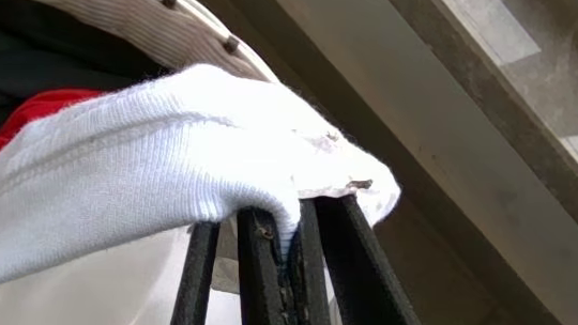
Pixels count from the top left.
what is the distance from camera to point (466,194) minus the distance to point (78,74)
~290 millimeters

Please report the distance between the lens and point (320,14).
~606 millimeters

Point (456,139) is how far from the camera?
~603 millimeters

